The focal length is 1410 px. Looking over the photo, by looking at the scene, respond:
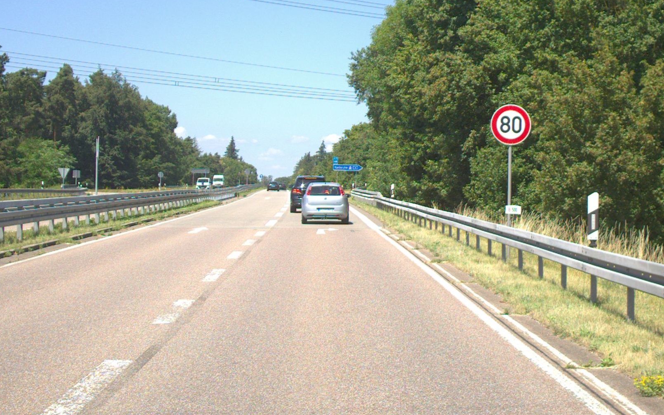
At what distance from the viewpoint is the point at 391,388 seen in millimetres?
10477

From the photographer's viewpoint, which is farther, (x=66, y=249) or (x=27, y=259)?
(x=66, y=249)

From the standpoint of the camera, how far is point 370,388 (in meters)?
10.4

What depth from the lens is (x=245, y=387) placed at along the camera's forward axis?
10555mm

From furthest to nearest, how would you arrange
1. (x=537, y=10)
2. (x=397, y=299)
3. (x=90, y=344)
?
(x=537, y=10) → (x=397, y=299) → (x=90, y=344)

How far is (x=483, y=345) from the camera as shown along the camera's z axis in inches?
519

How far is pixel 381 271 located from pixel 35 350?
1157 centimetres

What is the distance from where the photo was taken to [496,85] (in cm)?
4944

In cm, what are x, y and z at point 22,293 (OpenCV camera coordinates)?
(-411, 113, 1878)

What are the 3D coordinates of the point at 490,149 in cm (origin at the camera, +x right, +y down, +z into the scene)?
(567, -206, 5049)

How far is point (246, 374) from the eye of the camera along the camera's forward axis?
36.6 ft

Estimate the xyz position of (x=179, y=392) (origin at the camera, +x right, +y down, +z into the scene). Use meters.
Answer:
(-1.10, 1.33, 10.22)

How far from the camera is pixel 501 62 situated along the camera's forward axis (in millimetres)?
43533

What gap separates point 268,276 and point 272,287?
221 cm

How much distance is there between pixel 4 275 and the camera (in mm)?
22381

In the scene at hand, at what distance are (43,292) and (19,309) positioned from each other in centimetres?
228

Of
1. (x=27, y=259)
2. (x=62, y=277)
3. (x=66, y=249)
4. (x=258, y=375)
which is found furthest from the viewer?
(x=66, y=249)

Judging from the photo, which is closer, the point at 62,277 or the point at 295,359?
the point at 295,359

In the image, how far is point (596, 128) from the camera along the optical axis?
36278 mm

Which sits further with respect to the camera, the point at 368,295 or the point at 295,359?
the point at 368,295

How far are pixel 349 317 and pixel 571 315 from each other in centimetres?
248

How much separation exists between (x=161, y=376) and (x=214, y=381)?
53cm

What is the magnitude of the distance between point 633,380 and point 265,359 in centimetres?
316
